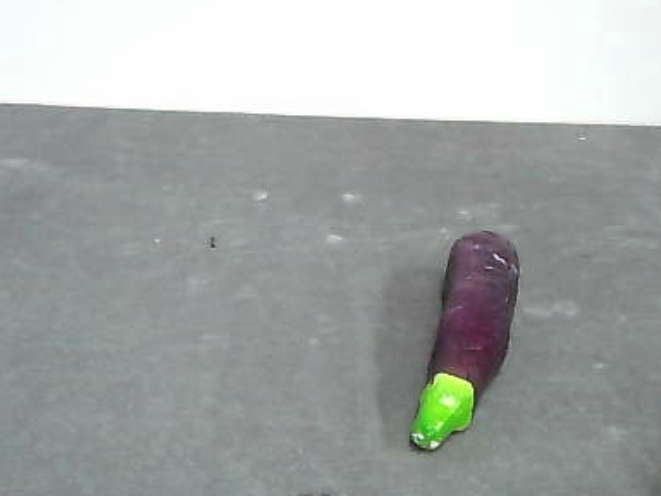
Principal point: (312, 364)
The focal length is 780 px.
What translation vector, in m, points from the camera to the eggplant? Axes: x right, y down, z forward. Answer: (0.071, -0.013, 0.348)
